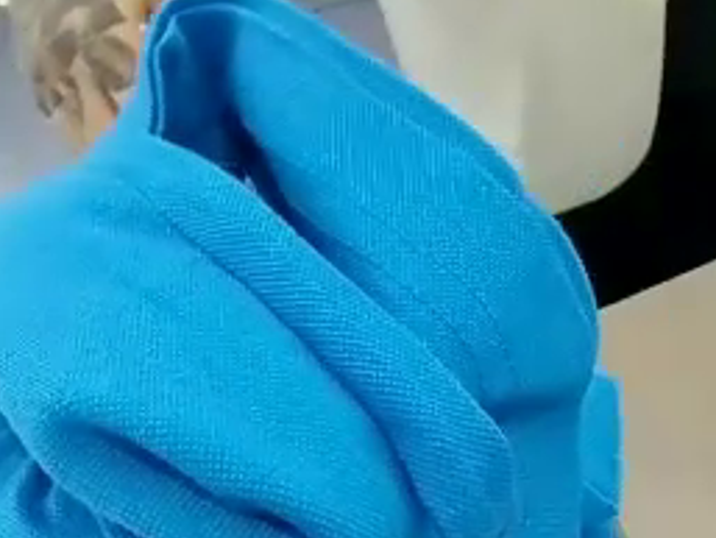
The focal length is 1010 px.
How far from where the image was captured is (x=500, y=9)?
66.2cm

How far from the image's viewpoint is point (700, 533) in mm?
597

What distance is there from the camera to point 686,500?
60.9 centimetres

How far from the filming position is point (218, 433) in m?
0.11
